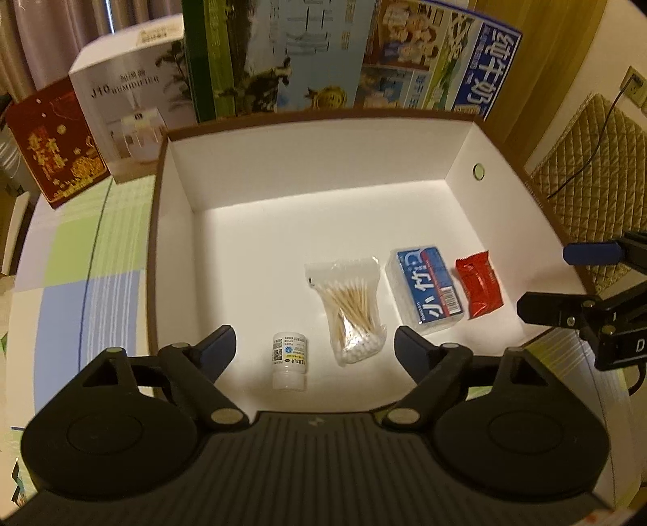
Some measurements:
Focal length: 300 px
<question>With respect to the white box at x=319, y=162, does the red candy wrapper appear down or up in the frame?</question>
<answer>down</answer>
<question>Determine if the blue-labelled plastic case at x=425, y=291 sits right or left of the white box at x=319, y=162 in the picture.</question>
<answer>right</answer>
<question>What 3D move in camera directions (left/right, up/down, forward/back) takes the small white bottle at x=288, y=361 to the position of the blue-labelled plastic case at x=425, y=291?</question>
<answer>right by 12.3 cm, up by 5.1 cm, forward by 3.6 cm</answer>
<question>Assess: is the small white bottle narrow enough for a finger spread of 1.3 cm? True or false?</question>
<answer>false</answer>
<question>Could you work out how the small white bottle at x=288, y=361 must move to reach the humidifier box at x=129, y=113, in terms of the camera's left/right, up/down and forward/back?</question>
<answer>left by 19.0 cm, up by 24.5 cm, forward by 3.6 cm</answer>
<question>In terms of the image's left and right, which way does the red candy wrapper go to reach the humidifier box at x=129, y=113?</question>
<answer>left</answer>
